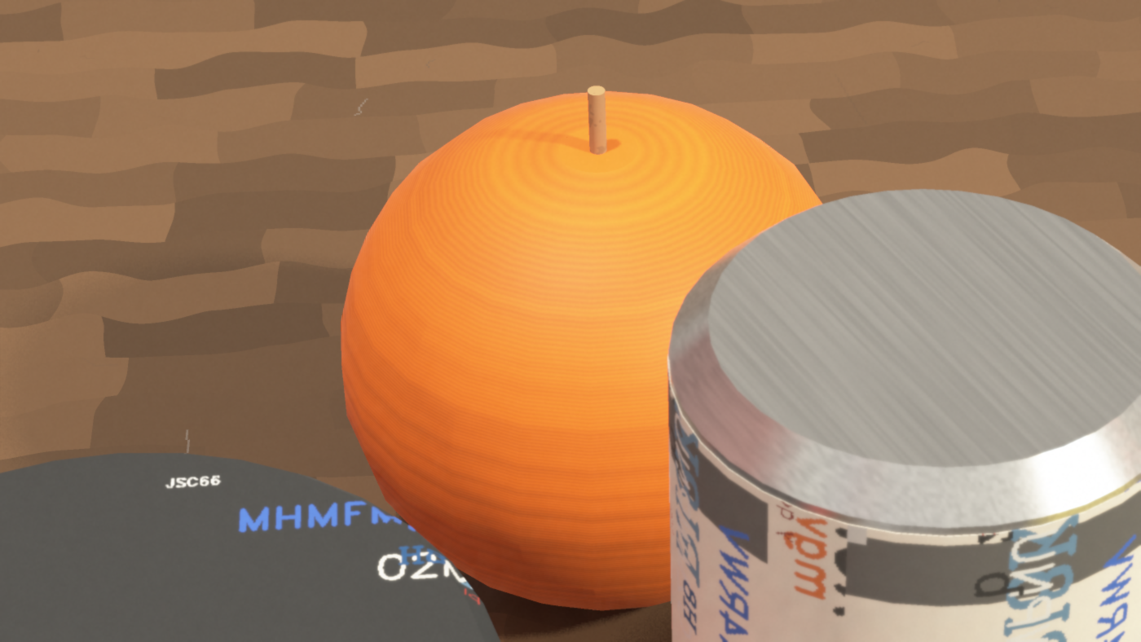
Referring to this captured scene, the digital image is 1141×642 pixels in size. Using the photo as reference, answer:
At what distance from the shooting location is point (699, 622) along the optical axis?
305mm

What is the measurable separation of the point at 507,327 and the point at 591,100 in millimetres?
35

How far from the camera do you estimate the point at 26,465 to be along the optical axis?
1.605 feet

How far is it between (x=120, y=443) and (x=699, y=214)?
12.4 centimetres

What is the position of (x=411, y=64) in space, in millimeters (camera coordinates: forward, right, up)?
(581, -31, 50)

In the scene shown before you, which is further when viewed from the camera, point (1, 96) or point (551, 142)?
point (1, 96)

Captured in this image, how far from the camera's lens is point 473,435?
416 mm

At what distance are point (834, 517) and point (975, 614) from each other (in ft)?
0.057

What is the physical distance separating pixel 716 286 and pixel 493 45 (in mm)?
291

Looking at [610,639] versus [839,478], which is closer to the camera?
[839,478]

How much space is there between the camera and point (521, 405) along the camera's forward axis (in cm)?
41.2

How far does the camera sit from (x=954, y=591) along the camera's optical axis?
0.282 meters

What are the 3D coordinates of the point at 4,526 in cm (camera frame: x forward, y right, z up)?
(31.3, -6.0, -2.2)

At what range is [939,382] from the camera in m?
0.287

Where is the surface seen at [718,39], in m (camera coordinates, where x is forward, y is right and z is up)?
(0.585, 0.029, 0.056)

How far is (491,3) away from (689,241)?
0.193 meters

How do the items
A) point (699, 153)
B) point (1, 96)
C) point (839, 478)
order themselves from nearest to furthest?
point (839, 478) < point (699, 153) < point (1, 96)

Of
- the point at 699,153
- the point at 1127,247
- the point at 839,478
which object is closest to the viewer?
the point at 839,478

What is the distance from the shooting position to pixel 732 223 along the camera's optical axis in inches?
16.54

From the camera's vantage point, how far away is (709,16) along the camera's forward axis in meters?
0.592

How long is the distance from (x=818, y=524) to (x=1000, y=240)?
4.2 centimetres

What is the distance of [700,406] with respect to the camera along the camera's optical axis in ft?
0.952
